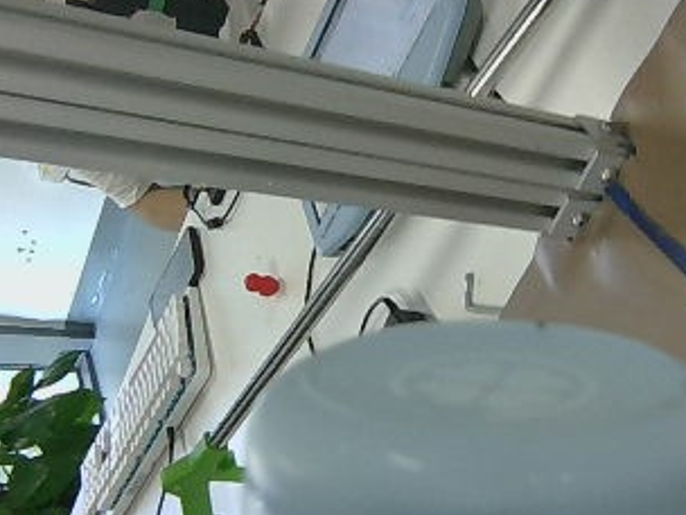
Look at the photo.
- Please tell me the depth of the point at column 682, row 12 as seen from the camera. Use cm. No need to be exact.
- approx. 53 centimeters
- is the point at column 292, row 421 nearer to camera compared to the point at column 143, row 75
Reply YES or NO.
- YES
- Give me the range from the camera to the point at column 592, row 491. Use cm. No need to be exact.
- approx. 10 centimeters
- Distance from the point at column 292, row 421 to the point at column 143, row 75 (cm)? No need to be exact.
- approx. 34 centimeters
- How far off is the point at column 138, row 400 from whoever took this picture (cm)? No need to be exact.
- approx. 136 centimeters
- Taking the point at column 581, row 498 as the reference, how far behind it is the point at column 382, row 301 in depth (cm)? No need to be exact.
- approx. 79 centimeters
